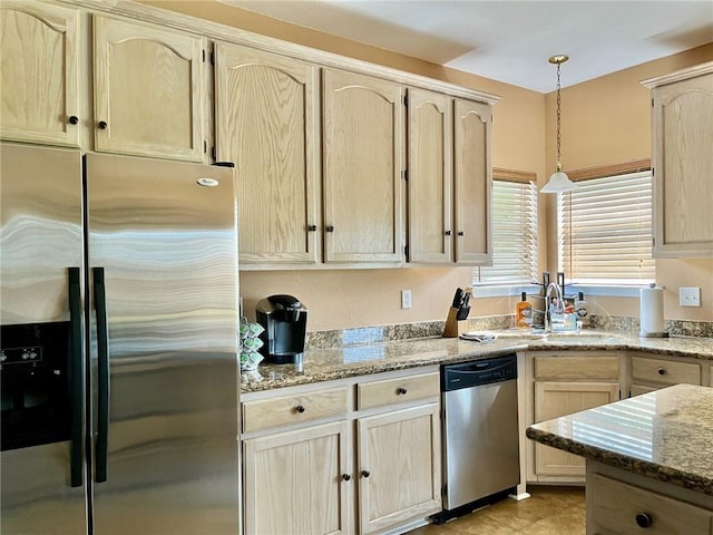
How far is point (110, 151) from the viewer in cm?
204

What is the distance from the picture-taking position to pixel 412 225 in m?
2.95

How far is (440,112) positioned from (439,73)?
0.60 metres

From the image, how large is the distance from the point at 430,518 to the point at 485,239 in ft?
5.46

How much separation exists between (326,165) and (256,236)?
536 mm

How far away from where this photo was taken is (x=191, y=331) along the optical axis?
1861 millimetres

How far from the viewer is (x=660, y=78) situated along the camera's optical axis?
9.89ft

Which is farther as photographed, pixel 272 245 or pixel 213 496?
pixel 272 245

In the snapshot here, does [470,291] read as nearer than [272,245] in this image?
No

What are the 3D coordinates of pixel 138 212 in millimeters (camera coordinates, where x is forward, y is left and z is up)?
(1765, 741, 188)

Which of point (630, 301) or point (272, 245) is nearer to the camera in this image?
point (272, 245)

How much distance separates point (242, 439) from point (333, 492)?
1.76 feet

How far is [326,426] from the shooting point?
228cm

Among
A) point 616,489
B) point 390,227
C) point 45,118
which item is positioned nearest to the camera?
point 616,489

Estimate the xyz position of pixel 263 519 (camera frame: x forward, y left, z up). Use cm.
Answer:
(211, 38, -103)

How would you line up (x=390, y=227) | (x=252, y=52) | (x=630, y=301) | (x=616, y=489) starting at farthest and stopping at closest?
(x=630, y=301), (x=390, y=227), (x=252, y=52), (x=616, y=489)

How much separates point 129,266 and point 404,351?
1.57 meters

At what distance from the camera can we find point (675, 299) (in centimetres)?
333

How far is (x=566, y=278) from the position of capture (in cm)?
399

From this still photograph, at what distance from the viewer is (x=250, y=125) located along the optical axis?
240 cm

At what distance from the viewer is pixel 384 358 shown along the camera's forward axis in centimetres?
262

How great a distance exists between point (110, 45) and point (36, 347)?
1.20m

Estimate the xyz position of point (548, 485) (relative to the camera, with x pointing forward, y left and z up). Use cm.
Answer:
(316, -117, -133)
